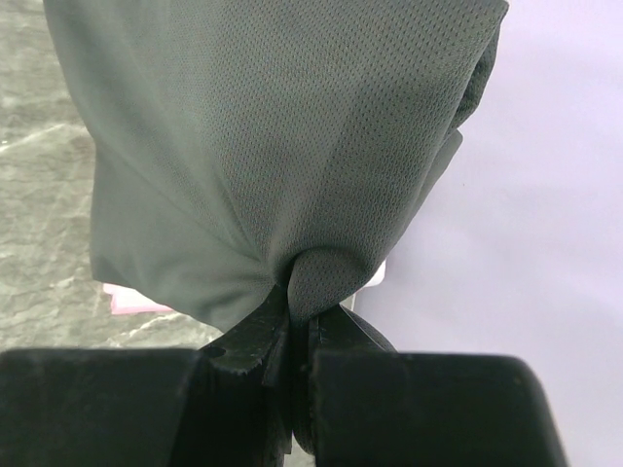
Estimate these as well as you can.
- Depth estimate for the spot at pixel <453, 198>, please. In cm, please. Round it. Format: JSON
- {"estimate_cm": 39}
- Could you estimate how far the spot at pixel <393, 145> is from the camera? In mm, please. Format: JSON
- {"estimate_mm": 104}
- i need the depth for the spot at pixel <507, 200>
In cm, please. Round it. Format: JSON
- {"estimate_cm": 34}
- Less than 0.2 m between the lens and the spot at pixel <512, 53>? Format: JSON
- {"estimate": false}
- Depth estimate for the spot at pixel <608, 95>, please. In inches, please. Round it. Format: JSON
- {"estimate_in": 11}
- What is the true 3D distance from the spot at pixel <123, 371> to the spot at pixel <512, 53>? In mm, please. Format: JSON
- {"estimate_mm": 406}
